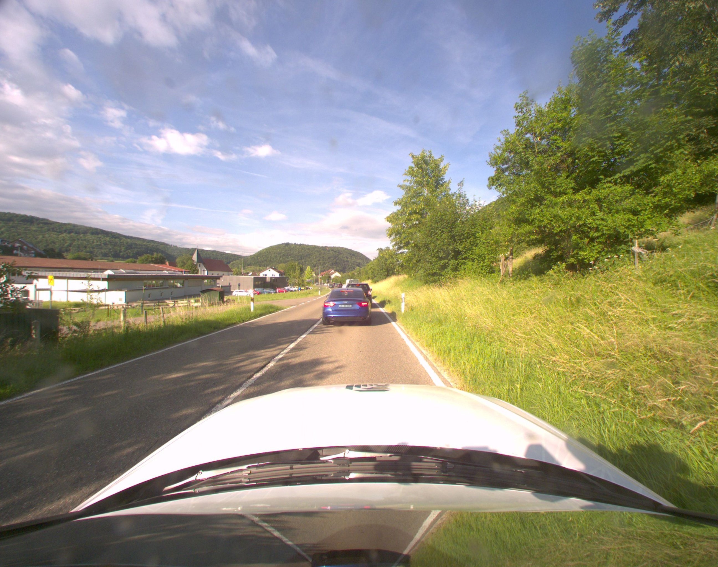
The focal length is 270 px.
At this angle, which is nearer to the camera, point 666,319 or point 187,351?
point 666,319

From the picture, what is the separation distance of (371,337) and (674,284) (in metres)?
6.60

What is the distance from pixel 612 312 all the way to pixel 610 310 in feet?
2.54

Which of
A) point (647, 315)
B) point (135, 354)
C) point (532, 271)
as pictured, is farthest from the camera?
point (532, 271)

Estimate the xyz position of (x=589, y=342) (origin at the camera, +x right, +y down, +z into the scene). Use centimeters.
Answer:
(370, 98, 442)

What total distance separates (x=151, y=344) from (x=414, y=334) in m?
6.70

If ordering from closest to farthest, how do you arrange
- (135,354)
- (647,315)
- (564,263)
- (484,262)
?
1. (647,315)
2. (135,354)
3. (564,263)
4. (484,262)

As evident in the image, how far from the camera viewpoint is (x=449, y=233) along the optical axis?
1949 centimetres

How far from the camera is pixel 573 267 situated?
30.7 feet

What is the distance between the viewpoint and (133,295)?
153ft

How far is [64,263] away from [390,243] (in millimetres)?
72207

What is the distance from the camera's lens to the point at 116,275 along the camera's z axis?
1781 inches

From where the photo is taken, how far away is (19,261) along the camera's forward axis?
4.96 m

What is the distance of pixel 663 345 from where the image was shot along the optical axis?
134 inches

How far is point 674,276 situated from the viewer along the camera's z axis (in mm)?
5385

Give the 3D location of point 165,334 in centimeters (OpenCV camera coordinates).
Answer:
(-531, 138, 720)

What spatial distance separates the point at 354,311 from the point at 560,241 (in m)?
7.42

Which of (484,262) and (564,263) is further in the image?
(484,262)

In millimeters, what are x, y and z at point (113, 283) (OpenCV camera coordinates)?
(-42651, 246, 45660)

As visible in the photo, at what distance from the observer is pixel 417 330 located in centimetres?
791

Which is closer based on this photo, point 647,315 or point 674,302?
point 647,315

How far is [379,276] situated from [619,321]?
56419 mm

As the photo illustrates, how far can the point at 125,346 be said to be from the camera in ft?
19.8
